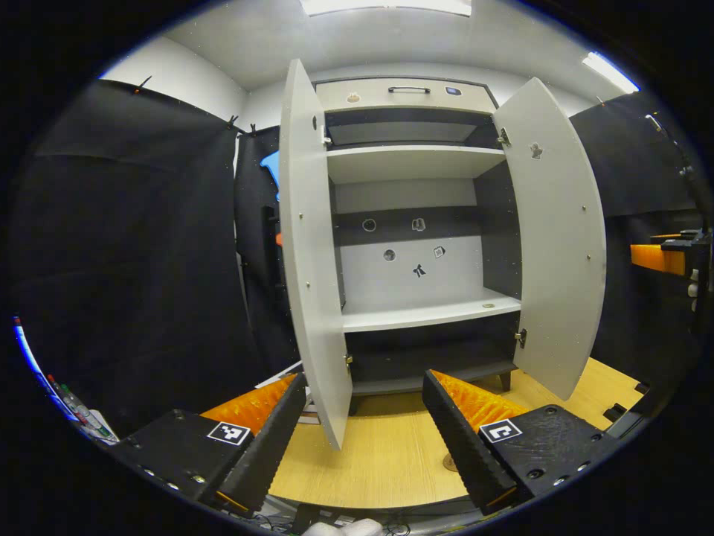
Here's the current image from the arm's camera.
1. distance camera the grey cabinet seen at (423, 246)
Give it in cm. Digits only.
74.1
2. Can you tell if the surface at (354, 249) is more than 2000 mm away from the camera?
No.
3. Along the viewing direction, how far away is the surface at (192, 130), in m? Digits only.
0.615
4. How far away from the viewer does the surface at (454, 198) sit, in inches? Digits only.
28.5
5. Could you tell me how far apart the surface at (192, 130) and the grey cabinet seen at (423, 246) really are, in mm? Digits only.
1034
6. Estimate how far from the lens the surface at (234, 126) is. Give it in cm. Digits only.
84.7
